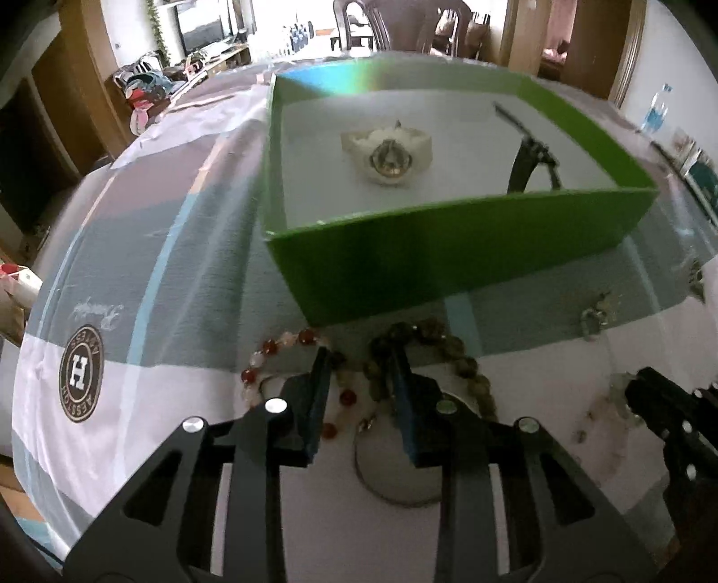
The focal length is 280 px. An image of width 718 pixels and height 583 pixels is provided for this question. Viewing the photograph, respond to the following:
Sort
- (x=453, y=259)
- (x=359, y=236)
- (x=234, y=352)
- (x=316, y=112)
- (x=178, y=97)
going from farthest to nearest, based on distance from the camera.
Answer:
(x=178, y=97) > (x=316, y=112) > (x=234, y=352) > (x=453, y=259) > (x=359, y=236)

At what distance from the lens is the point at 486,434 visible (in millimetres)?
64

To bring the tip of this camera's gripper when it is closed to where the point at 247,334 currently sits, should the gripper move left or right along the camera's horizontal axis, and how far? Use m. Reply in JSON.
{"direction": "left", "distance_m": 0.061}

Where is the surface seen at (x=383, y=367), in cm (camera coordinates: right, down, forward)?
(1.2, 3.9, 12.7)

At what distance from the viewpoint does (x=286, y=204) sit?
0.184 metres

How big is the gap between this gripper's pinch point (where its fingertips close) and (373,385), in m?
0.016

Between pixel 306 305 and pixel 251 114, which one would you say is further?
pixel 251 114

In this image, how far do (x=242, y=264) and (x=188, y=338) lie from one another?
5.8cm

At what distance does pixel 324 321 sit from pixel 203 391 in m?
0.077

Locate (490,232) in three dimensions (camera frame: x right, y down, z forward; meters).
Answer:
(0.054, -0.021, 0.103)

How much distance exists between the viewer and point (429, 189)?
0.187 meters

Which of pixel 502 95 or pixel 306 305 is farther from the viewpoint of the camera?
pixel 502 95

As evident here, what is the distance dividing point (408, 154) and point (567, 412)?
19.0 centimetres

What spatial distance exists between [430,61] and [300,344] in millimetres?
272

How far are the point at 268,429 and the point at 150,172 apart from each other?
341 mm

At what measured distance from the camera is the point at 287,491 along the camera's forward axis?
0.099 m

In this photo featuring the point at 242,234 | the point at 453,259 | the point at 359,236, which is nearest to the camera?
the point at 359,236

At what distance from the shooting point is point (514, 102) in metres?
0.217

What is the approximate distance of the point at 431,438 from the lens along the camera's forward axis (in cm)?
6.8

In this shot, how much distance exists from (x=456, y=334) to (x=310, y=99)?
23.3 centimetres

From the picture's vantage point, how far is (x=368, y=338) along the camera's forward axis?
13.8 centimetres

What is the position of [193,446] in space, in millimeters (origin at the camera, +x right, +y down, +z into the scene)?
(-45, 44, 55)

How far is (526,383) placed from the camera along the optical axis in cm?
12.0

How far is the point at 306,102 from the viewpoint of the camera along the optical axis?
21.2cm

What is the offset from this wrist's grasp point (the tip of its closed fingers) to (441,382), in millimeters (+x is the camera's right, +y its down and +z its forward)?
(40, 13, -6)

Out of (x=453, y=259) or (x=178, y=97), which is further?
(x=178, y=97)

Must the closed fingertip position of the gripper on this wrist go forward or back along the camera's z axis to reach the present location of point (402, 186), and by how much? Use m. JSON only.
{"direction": "forward", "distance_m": 0.058}
